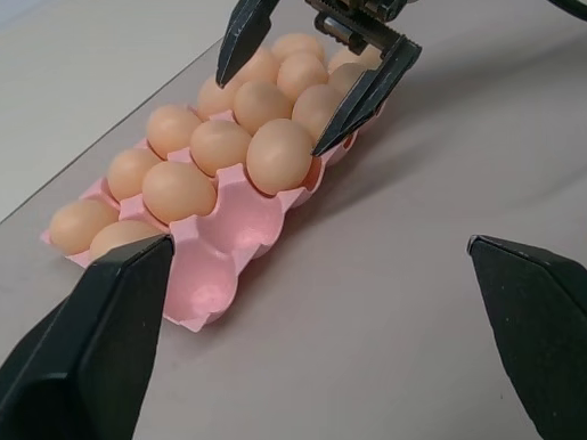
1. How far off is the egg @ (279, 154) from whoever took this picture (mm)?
258 mm
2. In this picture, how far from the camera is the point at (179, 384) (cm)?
21.6 cm
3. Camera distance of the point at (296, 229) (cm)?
27.8 cm
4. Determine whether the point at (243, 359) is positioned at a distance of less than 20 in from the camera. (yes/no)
Yes
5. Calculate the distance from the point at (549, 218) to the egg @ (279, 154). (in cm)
15.5 cm
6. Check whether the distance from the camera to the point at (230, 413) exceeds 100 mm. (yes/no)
Yes
